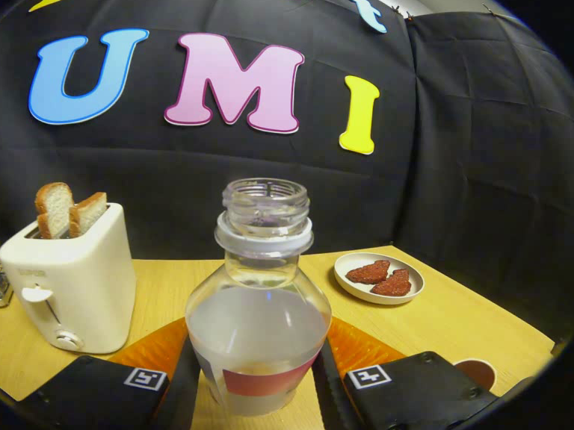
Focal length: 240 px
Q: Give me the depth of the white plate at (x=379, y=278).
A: Depth: 46.7 centimeters.
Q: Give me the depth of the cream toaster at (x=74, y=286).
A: Depth: 14.4 centimeters.
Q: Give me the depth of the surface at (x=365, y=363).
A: Depth: 8.1 centimeters.
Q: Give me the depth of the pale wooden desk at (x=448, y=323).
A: Depth: 33.3 centimeters.
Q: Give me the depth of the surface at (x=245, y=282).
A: Depth: 8.5 centimeters.
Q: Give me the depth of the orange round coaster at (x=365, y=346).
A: Depth: 9.6 centimeters.
